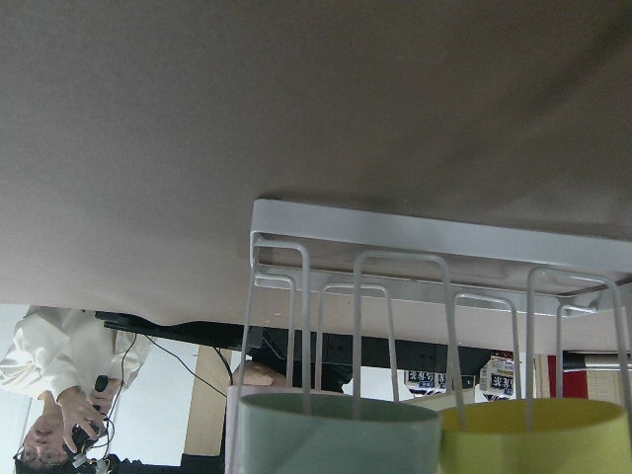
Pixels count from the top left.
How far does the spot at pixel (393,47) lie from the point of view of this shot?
About 101mm.
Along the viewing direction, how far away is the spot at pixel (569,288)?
About 307mm.
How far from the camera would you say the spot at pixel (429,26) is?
About 94mm.
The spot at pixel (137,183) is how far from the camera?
About 190mm.
